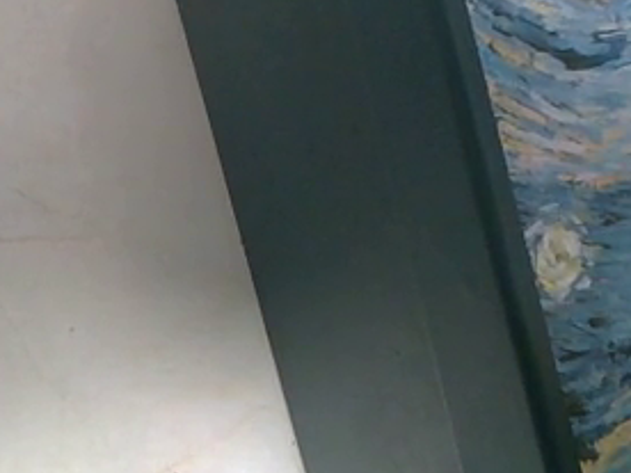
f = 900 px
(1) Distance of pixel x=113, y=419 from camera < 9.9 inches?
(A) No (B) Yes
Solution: B
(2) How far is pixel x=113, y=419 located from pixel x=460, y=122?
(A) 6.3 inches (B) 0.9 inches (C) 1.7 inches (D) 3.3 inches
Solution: D
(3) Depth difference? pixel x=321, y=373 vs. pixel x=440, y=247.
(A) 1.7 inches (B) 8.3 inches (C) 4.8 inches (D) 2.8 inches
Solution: A
